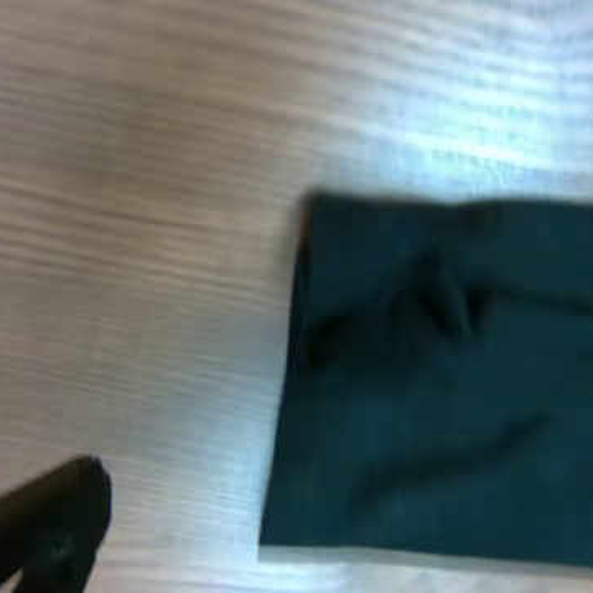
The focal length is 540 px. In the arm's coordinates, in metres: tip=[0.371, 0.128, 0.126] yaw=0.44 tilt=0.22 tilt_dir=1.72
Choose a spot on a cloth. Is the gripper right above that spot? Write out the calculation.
Cloth: at (547, 346)
Where the gripper would land: (345, 302)
Gap right in the image ≈ 0.088 m
Gap up in the image ≈ -0.019 m
Image right, in the arm's axes = (cos(yaw), sin(yaw)) = (cos(0.44), sin(0.44)) = (0.905, 0.426)
Image up, in the arm's axes = (-sin(yaw), cos(yaw)) = (-0.426, 0.905)
Move = gap right × image right + gap up × image up = 0.088 × (0.905, 0.426) + (-0.019) × (-0.426, 0.905) = (0.088, 0.020) m
Target = tip + move = (0.371, 0.128) + (0.088, 0.020) = (0.459, 0.148) m
Length of the move = √(0.088² + 0.020²) = 0.090 m
Lined up (within 0.02 m)? 0.090 ≥ 0.02, so no
